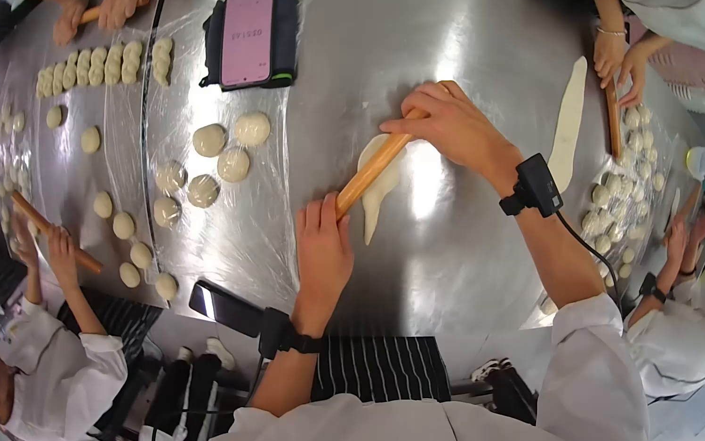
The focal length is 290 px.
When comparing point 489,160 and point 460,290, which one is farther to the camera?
point 460,290

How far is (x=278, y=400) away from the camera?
1.100ft

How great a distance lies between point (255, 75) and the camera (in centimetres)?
34.7

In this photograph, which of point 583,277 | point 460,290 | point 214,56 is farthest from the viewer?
point 460,290

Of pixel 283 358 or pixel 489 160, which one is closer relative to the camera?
pixel 489 160

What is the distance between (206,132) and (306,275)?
0.270 m

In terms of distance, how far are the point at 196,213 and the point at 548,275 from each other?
0.547m

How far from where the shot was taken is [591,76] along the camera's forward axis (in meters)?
0.392

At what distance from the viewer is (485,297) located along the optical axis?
58.2 cm

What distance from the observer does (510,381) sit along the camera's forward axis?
1.637 meters

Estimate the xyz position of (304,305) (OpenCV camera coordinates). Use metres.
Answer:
(-0.069, 0.120, 0.392)

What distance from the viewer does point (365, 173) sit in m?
0.412

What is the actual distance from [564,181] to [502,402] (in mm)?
1838

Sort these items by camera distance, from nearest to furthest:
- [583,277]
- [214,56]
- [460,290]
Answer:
[583,277], [214,56], [460,290]

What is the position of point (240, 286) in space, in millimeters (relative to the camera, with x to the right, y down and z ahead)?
(-215, 124, 512)

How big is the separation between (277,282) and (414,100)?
38.9 cm

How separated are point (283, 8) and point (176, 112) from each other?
24.0 centimetres

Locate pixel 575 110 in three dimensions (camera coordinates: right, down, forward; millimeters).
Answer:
(434, -224, 412)

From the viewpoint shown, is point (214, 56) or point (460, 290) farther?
point (460, 290)

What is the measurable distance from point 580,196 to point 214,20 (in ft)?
2.574

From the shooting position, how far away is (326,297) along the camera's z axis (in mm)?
395

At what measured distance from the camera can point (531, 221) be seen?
31.4 centimetres

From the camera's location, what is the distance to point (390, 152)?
0.399 metres
